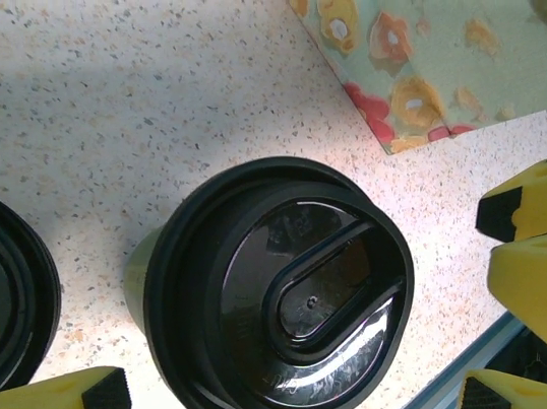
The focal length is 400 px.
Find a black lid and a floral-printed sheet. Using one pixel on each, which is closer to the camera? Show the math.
Black lid: at (280, 284), depth ≈ 11.3 cm
Floral-printed sheet: at (431, 70), depth ≈ 24.1 cm
Comparison: 11.3 < 24.1
Closer to the camera: black lid
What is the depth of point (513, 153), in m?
0.43
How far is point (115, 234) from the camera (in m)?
0.20
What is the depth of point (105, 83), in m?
0.20
